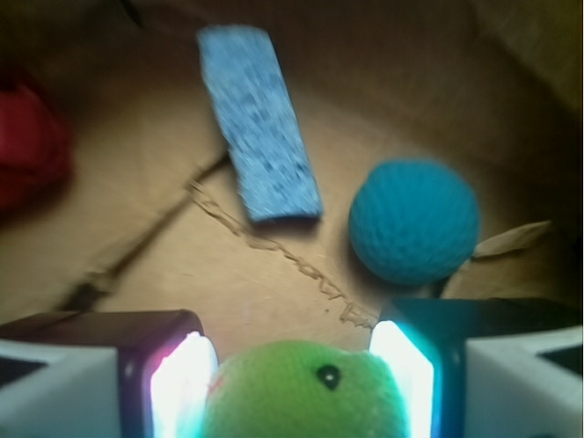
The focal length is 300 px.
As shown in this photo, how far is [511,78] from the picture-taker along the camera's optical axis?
9.8 centimetres

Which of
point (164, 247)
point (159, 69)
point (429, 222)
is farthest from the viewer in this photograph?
point (159, 69)

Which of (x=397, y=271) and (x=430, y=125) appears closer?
(x=397, y=271)

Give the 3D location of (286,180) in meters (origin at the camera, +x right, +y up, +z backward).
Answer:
(0.003, 0.015, -0.105)

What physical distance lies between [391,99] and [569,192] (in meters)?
0.081

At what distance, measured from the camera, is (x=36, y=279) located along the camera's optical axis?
4.15 inches

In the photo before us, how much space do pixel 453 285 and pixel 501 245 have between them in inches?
0.83

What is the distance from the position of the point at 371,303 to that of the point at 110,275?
96mm

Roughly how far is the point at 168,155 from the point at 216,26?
0.070 metres

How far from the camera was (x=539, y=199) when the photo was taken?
0.376ft

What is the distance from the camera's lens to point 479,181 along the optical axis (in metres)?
0.123

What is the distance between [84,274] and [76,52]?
110 mm

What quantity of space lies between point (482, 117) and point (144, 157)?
0.140 metres

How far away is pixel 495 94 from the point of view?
0.352ft

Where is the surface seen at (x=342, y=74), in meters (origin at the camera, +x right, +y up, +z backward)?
(0.029, 0.067, -0.133)

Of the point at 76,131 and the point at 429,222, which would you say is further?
the point at 76,131

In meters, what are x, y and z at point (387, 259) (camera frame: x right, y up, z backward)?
(0.035, -0.011, -0.094)

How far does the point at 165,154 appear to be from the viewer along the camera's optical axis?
0.126 m

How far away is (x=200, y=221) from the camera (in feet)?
0.387

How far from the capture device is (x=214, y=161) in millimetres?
125

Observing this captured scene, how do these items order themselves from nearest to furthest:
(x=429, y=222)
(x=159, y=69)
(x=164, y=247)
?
(x=429, y=222) < (x=164, y=247) < (x=159, y=69)

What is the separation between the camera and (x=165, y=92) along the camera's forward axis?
137mm

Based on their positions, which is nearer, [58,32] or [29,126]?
[29,126]
